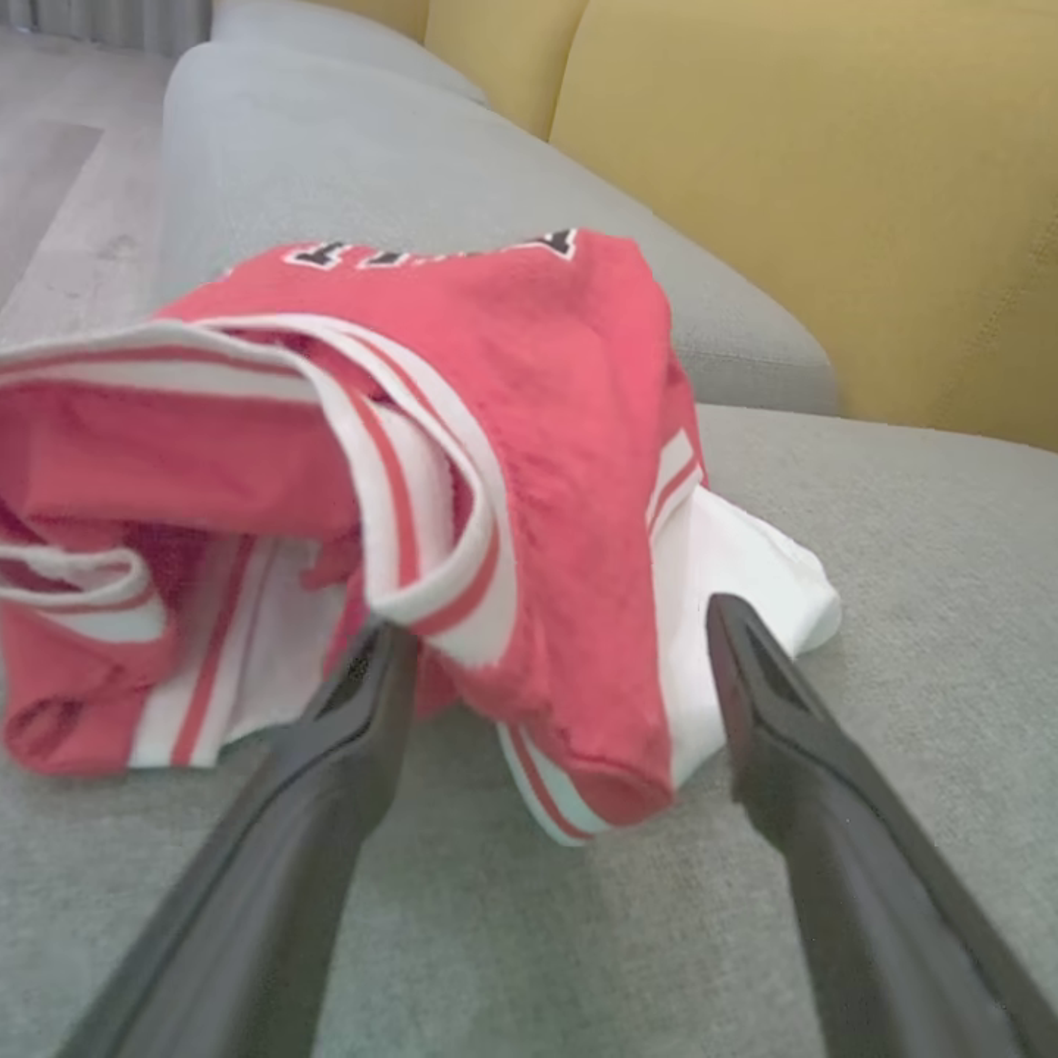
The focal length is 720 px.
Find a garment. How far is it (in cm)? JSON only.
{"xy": [385, 443], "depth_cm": 9.4}
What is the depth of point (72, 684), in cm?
12.5
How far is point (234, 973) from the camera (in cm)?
5.5
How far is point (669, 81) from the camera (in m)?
1.037
